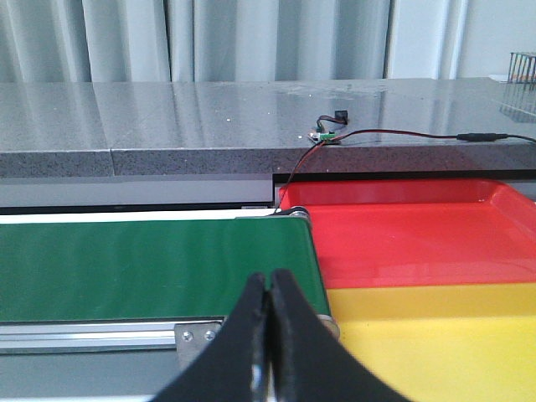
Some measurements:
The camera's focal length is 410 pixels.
Say right or left: where is the green conveyor belt seen at (155,268) relative to the gripper jaws in the photo? Answer in JSON. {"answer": "left"}
Is the green conveyor belt seen at (155,268) to the right of the yellow tray seen at (456,343) or to the left of it, in the image? Answer in JSON. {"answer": "left"}
in the photo, does the yellow tray seen at (456,343) have to go down or up to get to the green conveyor belt seen at (155,268)? Answer in JSON. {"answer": "up"}
